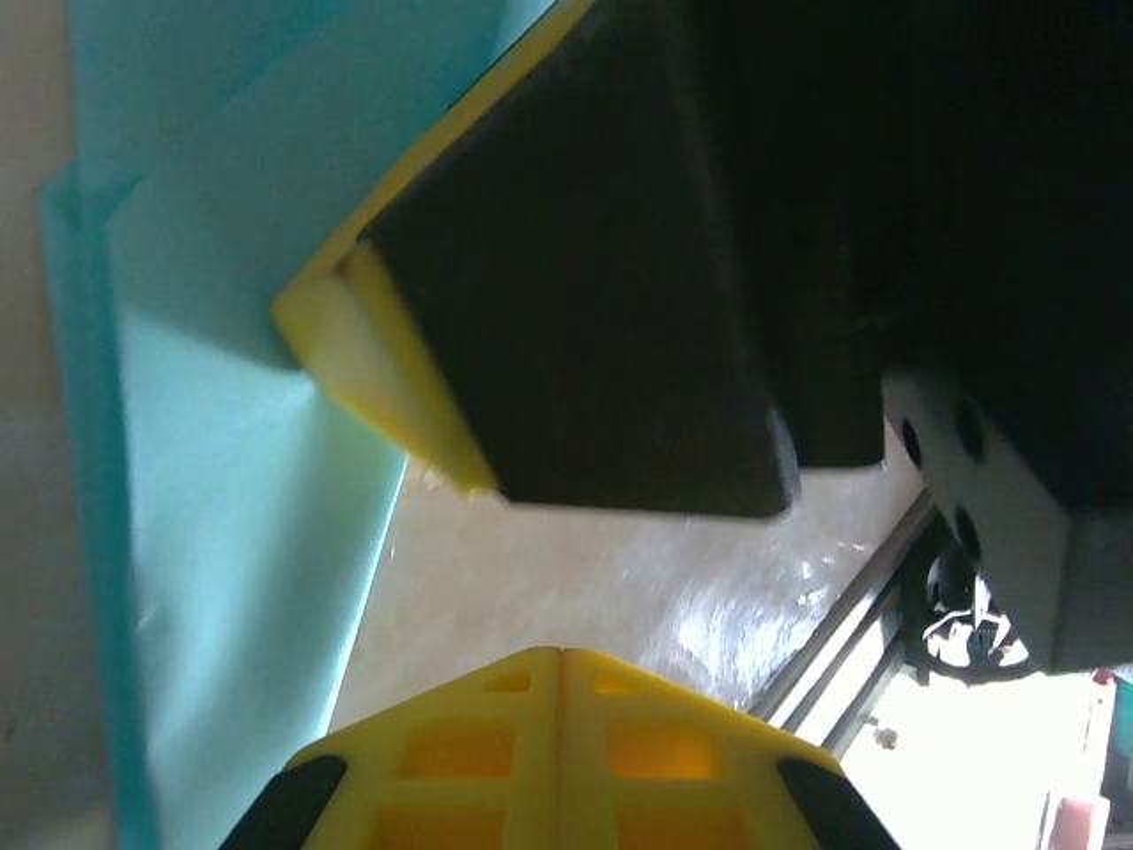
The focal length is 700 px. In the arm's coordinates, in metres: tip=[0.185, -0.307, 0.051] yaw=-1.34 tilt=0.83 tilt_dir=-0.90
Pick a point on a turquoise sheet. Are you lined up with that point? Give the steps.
Turquoise sheet: at (238, 123)
Spot straight below the gripper: (402, 605)
Offset right in the picture ≈ -0.025 m
Offset up in the picture ≈ 0.075 m
Picture right, in the arm's axes = (cos(yaw), sin(yaw)) = (cos(-1.34), sin(-1.34)) = (0.229, -0.973)
Picture up, in the arm's axes = (-sin(yaw), cos(yaw)) = (0.973, 0.229)
Move = offset right × picture right + offset up × picture up = -0.025 × (0.229, -0.973) + 0.075 × (0.973, 0.229) = (0.067, 0.041) m
New position = tip + move = (0.185, -0.307) + (0.067, 0.041) = (0.252, -0.266) m
Length of the move = √(0.067² + 0.041²) = 0.079 m
Lined up (within 0.02 m)? 0.079 ≥ 0.02, so no
